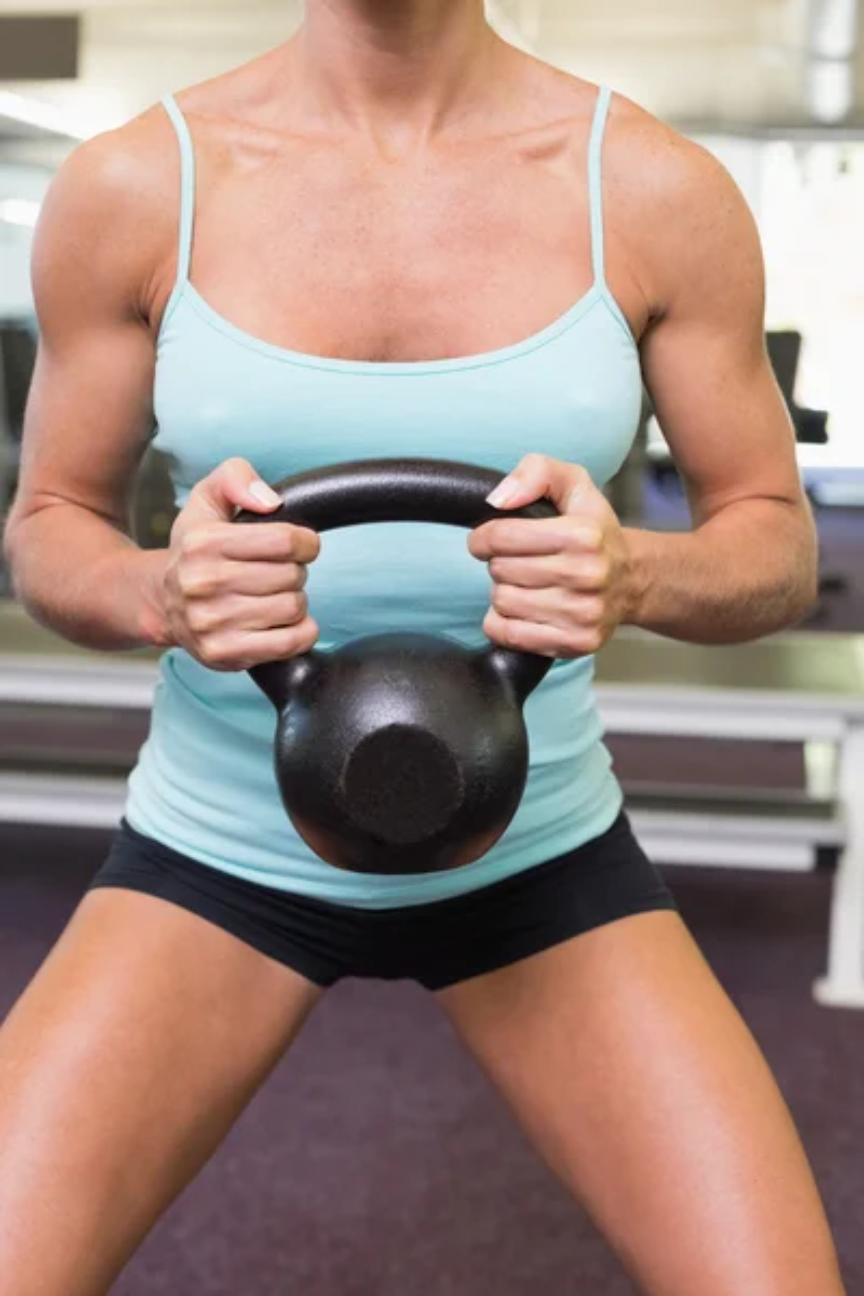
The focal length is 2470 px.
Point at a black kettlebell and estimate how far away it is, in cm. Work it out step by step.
Pixel: (398, 698)
Opposite edges: (389, 461), (407, 871)
Apparent size = sqrt((407 - 389)^2 + (871 - 461)^2) = 410 px
Actual size ≈ 22.9 cm
Depth = focal length * actual size / apparent size = 2470 * 22.9 / 410 = 138.0 cm
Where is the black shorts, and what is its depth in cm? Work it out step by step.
Pixel: (413, 927)
Opposite edges: (93, 884), (672, 906)
Apparent size = sqrt((672 - 93)^2 + (906 - 884)^2) = 579 px
Actual size ≈ 39.2 cm
Depth = focal length * actual size / apparent size = 2470 * 39.2 / 579 = 167.2 cm
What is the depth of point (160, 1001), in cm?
157.7
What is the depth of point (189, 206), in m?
1.639
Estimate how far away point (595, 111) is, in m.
1.681
